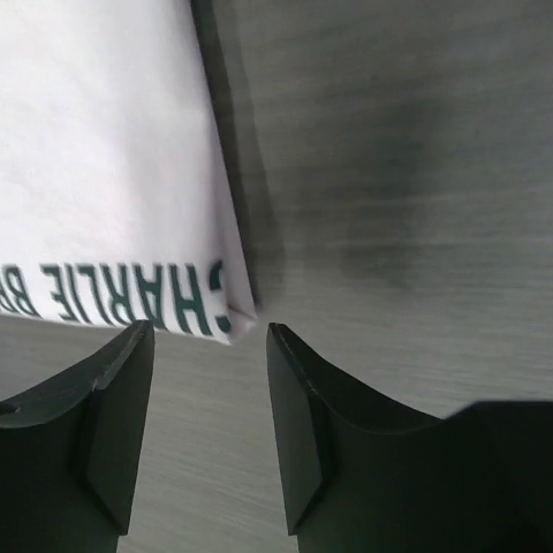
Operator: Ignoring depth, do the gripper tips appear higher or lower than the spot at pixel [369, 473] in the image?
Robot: higher
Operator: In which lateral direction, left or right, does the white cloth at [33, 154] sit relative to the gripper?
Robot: left
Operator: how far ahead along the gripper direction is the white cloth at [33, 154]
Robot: 2.7in
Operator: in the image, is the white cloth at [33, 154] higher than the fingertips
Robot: yes
